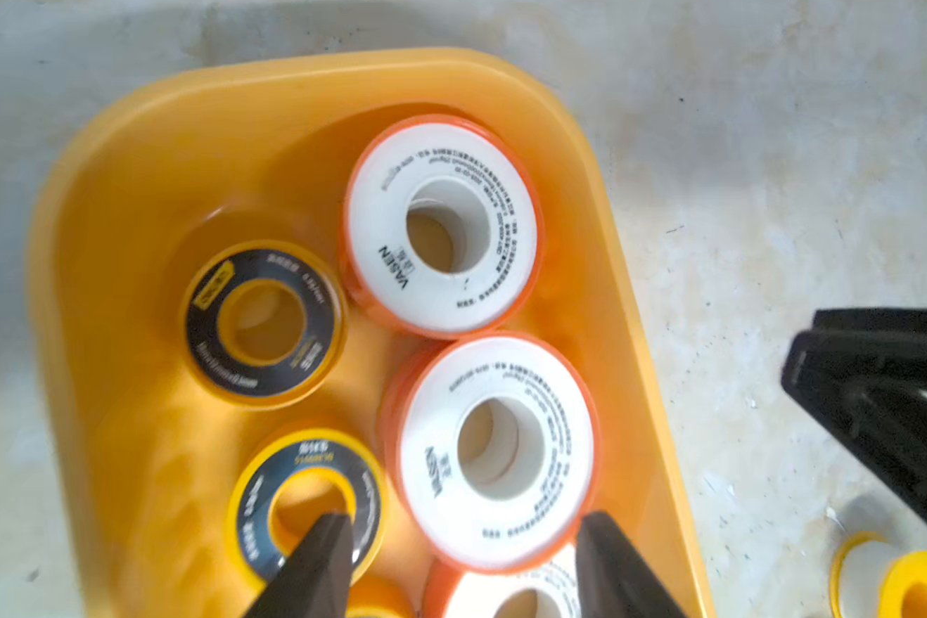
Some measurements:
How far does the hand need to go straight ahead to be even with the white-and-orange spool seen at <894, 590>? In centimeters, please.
Approx. 8.0 centimeters.
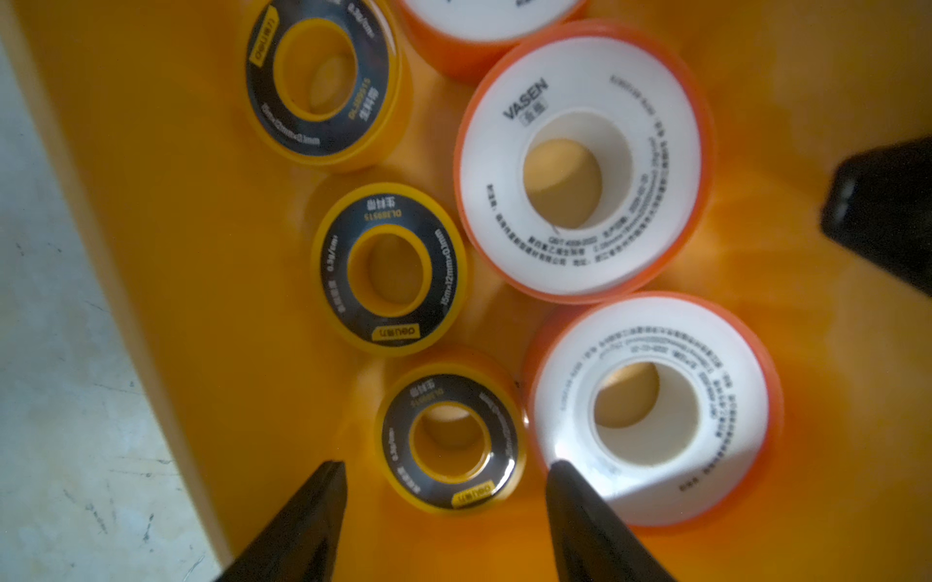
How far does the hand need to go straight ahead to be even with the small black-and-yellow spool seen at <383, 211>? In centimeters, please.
Approx. 4.3 centimeters.
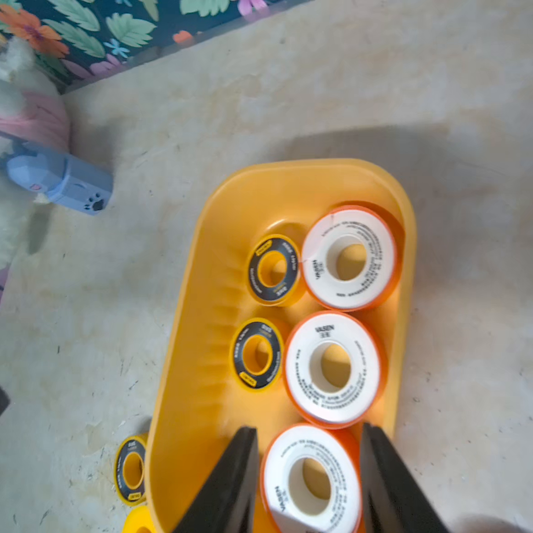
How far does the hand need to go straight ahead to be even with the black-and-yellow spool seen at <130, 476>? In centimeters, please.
Approx. 11.2 centimeters.
